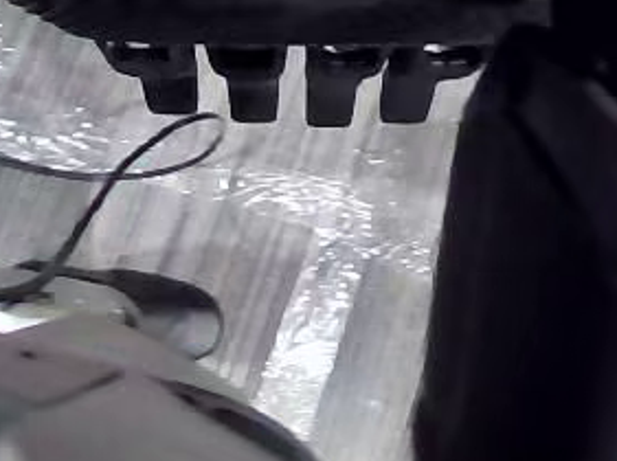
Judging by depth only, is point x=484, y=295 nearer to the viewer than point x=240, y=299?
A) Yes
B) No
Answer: A
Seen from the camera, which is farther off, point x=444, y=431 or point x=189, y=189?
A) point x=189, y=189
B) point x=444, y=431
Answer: A
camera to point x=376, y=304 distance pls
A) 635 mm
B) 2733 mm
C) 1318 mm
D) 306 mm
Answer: A
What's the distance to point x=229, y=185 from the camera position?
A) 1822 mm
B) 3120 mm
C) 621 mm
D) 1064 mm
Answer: C
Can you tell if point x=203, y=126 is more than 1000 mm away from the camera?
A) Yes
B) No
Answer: B
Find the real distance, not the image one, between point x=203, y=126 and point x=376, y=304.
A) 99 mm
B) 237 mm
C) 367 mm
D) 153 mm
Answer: B
